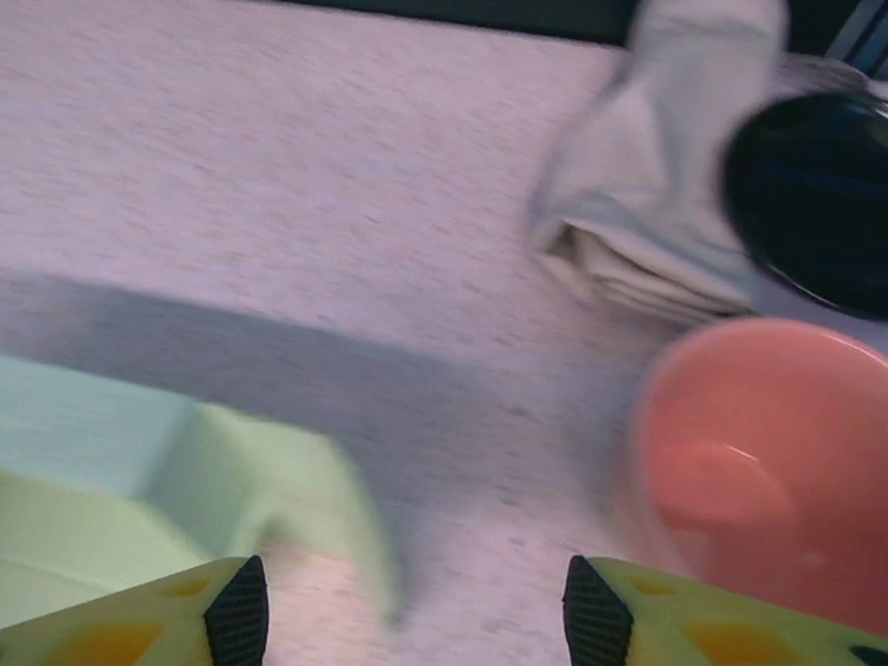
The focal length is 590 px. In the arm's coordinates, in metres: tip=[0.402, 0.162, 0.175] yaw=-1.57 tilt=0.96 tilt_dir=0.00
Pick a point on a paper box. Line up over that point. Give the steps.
Paper box: at (165, 467)
Going straight down, the gripper lands at: (414, 648)
Offset right in the picture ~ -0.071 m
Offset up in the picture ~ 0.042 m
Picture right, in the arm's axes = (cos(yaw), sin(yaw)) = (cos(-1.57), sin(-1.57)) = (0.001, -1.000)
Picture up, in the arm's axes = (-sin(yaw), cos(yaw)) = (1.000, 0.001)
Move = offset right * picture right + offset up * picture up = -0.071 * (0.001, -1.000) + 0.042 * (1.000, 0.001) = (0.042, 0.071) m
Target = tip + move = (0.402, 0.162) + (0.042, 0.071) = (0.444, 0.233) m
Length of the move = sqrt(0.042**2 + 0.071**2) = 0.082 m
Lined up to begin with (within 0.02 m)? 0.082 >= 0.02, so no
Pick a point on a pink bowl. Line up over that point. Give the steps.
Pink bowl: at (768, 467)
Going straight down, the gripper lands at: (414, 648)
Offset right in the picture ~ 0.152 m
Offset up in the picture ~ 0.068 m
Picture right, in the arm's axes = (cos(yaw), sin(yaw)) = (cos(-1.57), sin(-1.57)) = (0.001, -1.000)
Picture up, in the arm's axes = (-sin(yaw), cos(yaw)) = (1.000, 0.001)
Move = offset right * picture right + offset up * picture up = 0.152 * (0.001, -1.000) + 0.068 * (1.000, 0.001) = (0.068, -0.152) m
Target = tip + move = (0.402, 0.162) + (0.068, -0.152) = (0.470, 0.010) m
Length of the move = sqrt(0.068**2 + (-0.152)**2) = 0.167 m
Lined up to begin with (within 0.02 m)? 0.167 >= 0.02, so no
